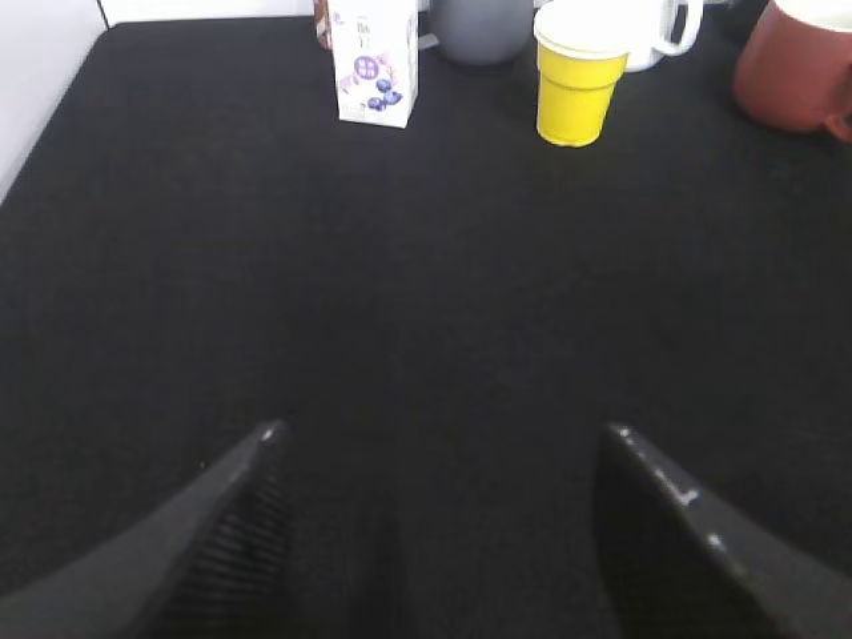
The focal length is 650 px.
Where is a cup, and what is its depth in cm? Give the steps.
Location: (583, 39)
Edge pixels: (541, 73), (622, 73)
Apparent size = 622 - 541 = 81 px
Real size ≈ 5.3 cm
Depth = focal length * real size / apparent size = 650 * 5.3 / 81 = 42.5 cm
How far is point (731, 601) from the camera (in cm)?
7.0
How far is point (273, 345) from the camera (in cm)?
35.0
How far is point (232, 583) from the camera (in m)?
0.08
